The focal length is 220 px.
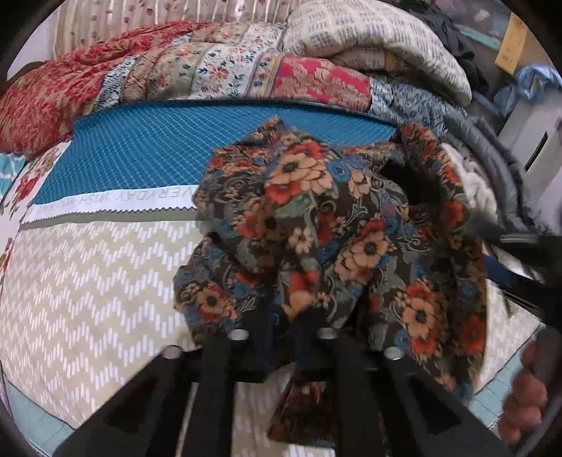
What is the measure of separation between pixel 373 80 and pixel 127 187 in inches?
21.86

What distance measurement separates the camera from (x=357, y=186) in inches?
4.57

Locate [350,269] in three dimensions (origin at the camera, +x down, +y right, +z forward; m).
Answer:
(0.018, 0.040, 0.121)

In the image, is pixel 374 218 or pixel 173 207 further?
pixel 173 207

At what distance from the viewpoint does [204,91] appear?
1.157 ft

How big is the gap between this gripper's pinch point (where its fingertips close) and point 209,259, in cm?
6.0

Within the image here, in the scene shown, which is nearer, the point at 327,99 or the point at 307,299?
the point at 307,299

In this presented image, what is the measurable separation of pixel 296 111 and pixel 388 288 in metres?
0.38

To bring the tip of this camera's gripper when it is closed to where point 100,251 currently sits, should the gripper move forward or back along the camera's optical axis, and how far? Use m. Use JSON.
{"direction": "forward", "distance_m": 0.042}

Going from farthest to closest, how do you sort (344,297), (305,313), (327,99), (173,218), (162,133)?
(327,99) > (162,133) > (173,218) > (344,297) > (305,313)

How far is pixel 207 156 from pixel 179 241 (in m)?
0.14

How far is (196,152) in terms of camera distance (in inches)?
10.65

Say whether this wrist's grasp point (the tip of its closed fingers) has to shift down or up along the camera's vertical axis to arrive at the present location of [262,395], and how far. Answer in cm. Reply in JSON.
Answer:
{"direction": "down", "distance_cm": 7.6}

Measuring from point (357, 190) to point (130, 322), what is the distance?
0.20 meters

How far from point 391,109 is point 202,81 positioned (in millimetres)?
437

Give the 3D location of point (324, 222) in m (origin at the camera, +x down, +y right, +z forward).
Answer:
(-0.008, 0.023, 0.112)

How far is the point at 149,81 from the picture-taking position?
0.32 meters

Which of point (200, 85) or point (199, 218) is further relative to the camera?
point (200, 85)

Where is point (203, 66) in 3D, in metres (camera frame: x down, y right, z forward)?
(-0.362, -0.164, 0.325)

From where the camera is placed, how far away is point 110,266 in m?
0.17

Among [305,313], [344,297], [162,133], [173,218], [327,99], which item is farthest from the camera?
[327,99]

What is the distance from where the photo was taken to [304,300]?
9.9 cm

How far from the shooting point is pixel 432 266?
126 mm

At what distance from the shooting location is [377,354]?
0.225 feet

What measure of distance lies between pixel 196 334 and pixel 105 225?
0.17m

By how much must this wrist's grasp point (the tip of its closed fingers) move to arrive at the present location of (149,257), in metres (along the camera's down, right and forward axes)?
(-0.016, -0.126, 0.049)

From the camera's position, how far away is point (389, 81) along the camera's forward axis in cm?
39.7
